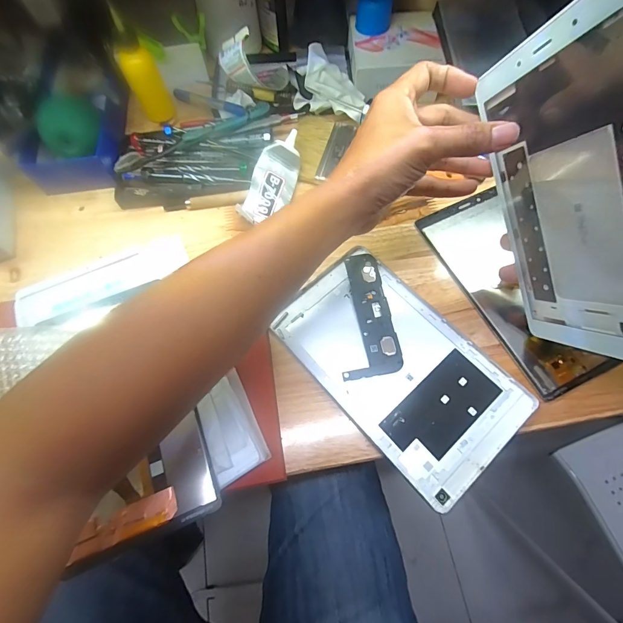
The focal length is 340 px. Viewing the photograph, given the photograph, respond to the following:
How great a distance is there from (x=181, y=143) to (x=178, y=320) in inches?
10.32

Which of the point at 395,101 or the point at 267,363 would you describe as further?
the point at 267,363

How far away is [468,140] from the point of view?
219 millimetres

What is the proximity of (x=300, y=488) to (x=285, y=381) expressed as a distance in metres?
0.168

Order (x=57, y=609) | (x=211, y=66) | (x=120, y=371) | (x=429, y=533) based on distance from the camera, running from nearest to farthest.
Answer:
1. (x=120, y=371)
2. (x=57, y=609)
3. (x=211, y=66)
4. (x=429, y=533)

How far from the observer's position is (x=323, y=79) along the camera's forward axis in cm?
40.1

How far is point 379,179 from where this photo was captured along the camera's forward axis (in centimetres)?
22.2

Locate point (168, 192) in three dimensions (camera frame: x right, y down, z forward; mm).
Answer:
(-151, -126, 362)

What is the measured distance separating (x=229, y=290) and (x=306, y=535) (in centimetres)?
31.3

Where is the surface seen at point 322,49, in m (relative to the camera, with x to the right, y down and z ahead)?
(0.013, -0.321, 0.419)

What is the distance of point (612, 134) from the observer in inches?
7.15

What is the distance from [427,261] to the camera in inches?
13.22

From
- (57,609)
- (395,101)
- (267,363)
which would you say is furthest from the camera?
(57,609)

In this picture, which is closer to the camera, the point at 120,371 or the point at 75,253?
the point at 120,371

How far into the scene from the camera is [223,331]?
202 millimetres

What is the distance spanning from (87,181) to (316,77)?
0.295m

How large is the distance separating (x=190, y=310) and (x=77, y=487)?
9.8cm

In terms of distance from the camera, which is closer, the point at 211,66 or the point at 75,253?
the point at 75,253

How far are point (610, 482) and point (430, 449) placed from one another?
17.11 inches

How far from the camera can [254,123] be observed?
380 mm

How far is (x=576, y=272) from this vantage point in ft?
0.773

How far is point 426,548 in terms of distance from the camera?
813 mm

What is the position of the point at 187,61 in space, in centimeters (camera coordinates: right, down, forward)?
(-14.8, -29.9, 40.8)
